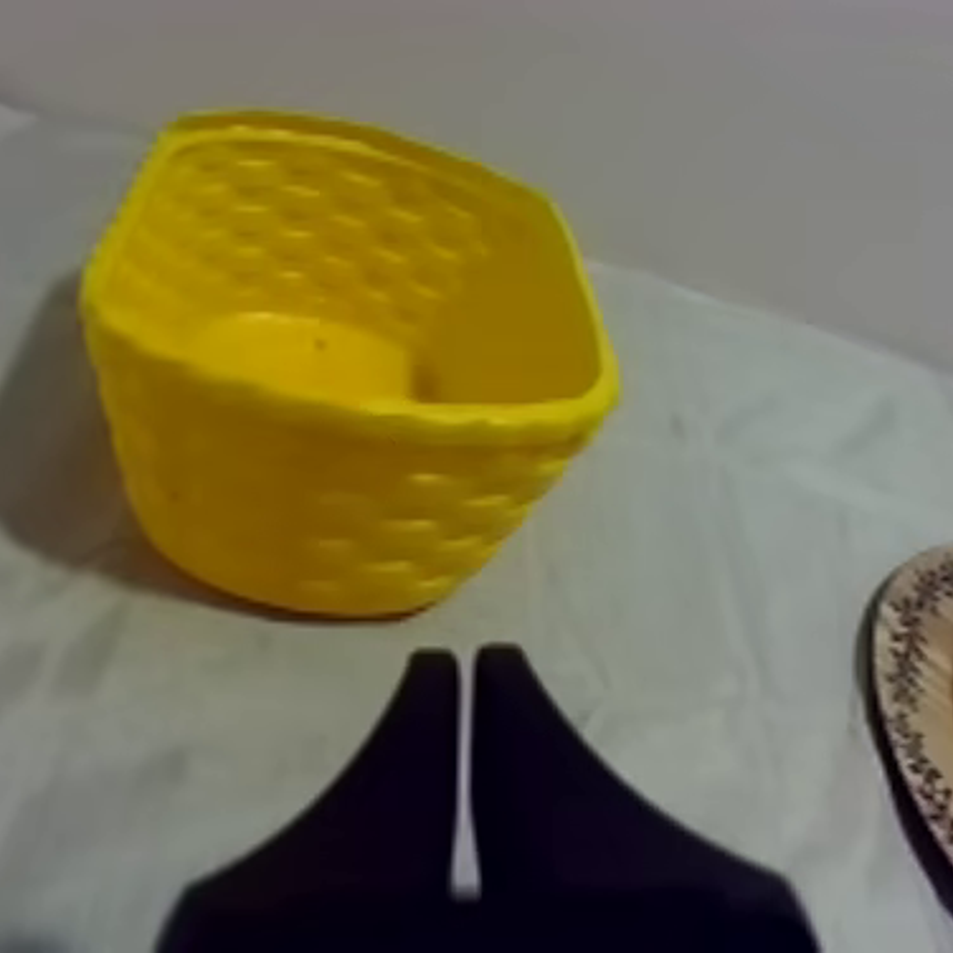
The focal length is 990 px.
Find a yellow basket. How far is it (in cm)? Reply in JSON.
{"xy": [348, 338], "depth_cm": 51.6}
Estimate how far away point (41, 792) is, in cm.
28.0
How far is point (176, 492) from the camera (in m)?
0.33
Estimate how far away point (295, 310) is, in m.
0.51
